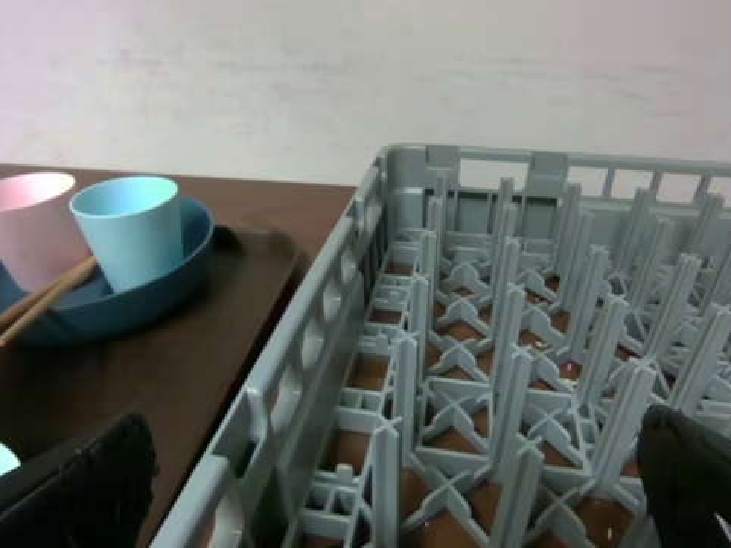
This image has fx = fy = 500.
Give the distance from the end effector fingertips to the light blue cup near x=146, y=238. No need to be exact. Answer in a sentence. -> The Euclidean distance from the gripper fingertips to the light blue cup near x=146, y=238 is 0.32 m.
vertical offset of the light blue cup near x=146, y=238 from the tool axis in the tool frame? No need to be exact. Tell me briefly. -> Move the gripper 0.06 m down.
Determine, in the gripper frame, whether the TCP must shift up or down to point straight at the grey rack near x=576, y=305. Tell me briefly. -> It's down in the gripper's frame.
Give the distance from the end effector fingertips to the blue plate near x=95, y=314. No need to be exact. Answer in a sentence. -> The Euclidean distance from the gripper fingertips to the blue plate is 0.31 m.
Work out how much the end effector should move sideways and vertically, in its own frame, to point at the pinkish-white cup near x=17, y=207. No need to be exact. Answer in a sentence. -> It's 0.26 m left and 0.03 m down in the gripper's frame.
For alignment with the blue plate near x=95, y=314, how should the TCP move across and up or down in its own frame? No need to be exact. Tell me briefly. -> You'd move 0.20 m left and 0.10 m down.
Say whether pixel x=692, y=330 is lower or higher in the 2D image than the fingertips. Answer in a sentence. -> Pixel x=692, y=330 is higher in the 2D image.
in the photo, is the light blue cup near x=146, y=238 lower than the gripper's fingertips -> No.
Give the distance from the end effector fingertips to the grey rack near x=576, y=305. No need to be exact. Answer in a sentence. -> The Euclidean distance from the gripper fingertips to the grey rack is 0.28 m.
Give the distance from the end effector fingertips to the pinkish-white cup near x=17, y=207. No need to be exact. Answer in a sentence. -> The Euclidean distance from the gripper fingertips to the pinkish-white cup near x=17, y=207 is 0.38 m.
